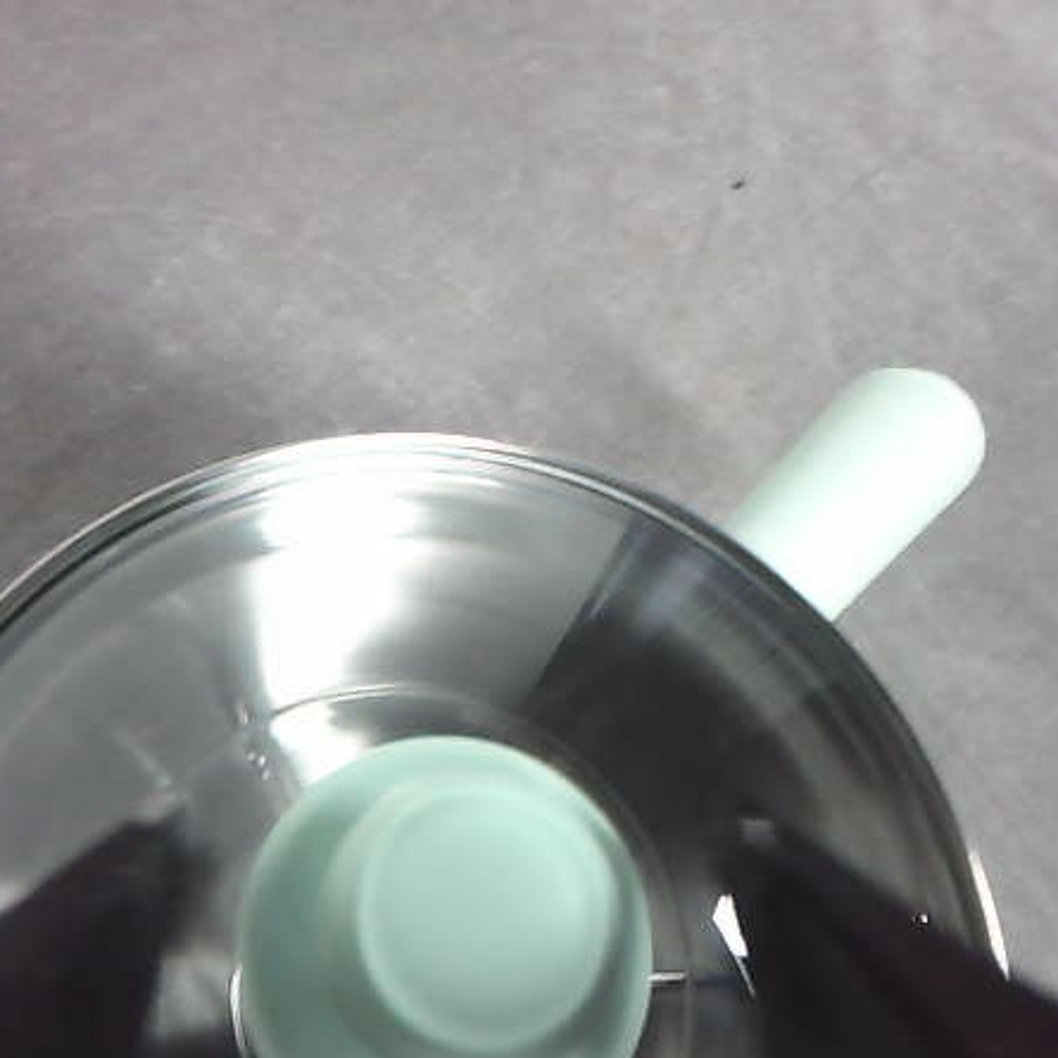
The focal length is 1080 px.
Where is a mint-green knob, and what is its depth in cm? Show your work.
Location: (445, 926)
Edges: (238, 939), (652, 939)
Size in the image = 652 − 238 = 414 px
True size ≈ 4.4 cm
Distance = focal length × true size / size in the image = 1080 × 4.4 / 414 = 11.5 cm
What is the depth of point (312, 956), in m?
0.11
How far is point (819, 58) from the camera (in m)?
0.43
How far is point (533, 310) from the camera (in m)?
0.37
